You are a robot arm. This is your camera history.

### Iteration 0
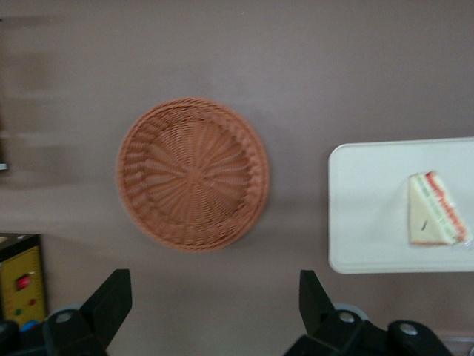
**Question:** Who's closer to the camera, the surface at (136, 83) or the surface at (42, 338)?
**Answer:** surface at (42, 338)

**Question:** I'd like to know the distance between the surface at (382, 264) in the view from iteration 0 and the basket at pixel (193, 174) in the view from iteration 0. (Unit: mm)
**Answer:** 432


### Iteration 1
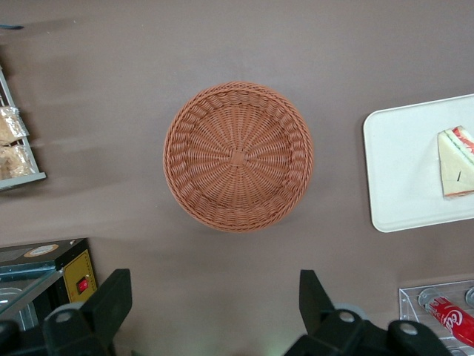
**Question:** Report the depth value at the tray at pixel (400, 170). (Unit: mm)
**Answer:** 616

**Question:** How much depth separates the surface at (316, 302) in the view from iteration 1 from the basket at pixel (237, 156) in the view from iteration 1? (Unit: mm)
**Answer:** 487

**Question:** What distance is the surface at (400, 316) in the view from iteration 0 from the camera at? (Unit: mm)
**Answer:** 605

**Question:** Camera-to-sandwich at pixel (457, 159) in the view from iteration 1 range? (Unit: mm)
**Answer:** 580

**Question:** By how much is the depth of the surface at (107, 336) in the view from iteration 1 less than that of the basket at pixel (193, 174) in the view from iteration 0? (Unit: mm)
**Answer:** 461

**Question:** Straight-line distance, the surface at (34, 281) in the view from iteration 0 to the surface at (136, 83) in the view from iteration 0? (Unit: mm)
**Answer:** 479

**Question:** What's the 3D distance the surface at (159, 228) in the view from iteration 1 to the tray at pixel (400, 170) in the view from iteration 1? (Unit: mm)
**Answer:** 542

